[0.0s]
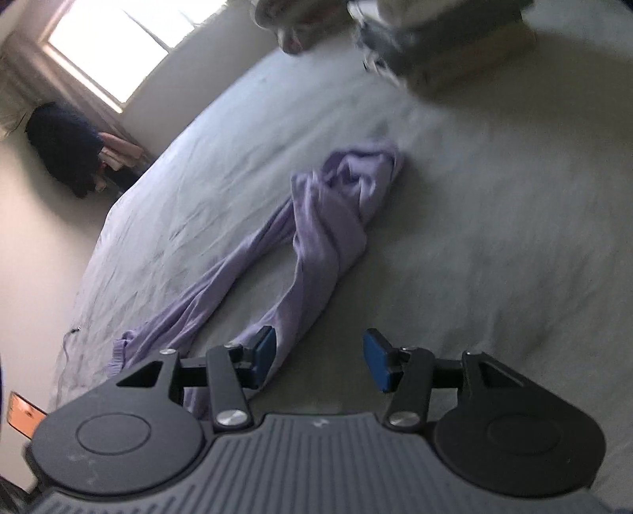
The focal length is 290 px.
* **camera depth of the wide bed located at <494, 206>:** 16.2 centimeters.
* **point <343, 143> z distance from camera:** 30.3 centimeters.
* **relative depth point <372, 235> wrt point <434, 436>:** 16.1 centimeters.
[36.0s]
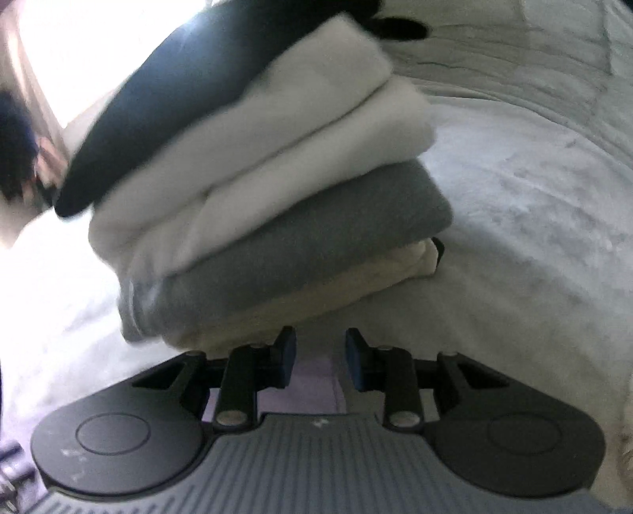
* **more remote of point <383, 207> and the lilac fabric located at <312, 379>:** The lilac fabric located at <312, 379>.
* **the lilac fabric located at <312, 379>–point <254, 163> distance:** 12.2 centimeters.
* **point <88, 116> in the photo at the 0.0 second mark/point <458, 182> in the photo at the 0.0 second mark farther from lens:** Point <88, 116> in the photo at the 0.0 second mark.
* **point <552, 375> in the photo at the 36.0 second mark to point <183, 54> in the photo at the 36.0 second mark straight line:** 22.7 centimeters.
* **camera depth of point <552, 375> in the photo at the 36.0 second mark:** 11.2 centimeters.
